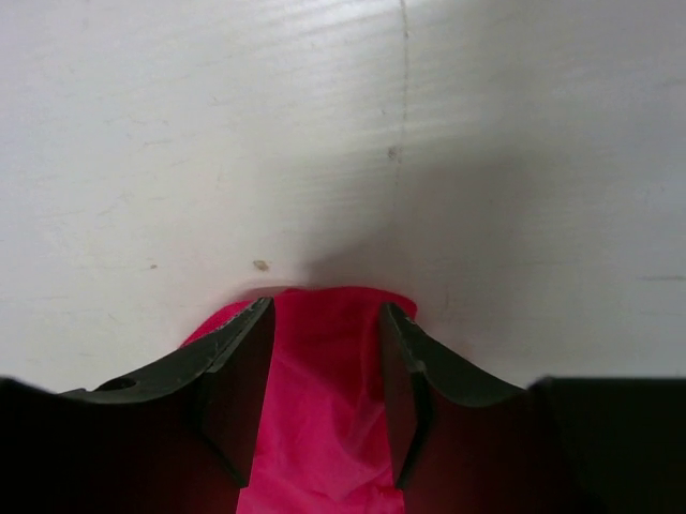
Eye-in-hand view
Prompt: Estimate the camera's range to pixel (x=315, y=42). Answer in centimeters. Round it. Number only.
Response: 12

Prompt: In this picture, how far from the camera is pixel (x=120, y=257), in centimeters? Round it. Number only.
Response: 20

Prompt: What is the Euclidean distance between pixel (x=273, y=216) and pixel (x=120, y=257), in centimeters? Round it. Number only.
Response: 9

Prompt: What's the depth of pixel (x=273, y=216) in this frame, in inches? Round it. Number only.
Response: 6

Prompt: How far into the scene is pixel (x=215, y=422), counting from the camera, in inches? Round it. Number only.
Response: 3

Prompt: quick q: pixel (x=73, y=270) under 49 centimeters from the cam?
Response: yes

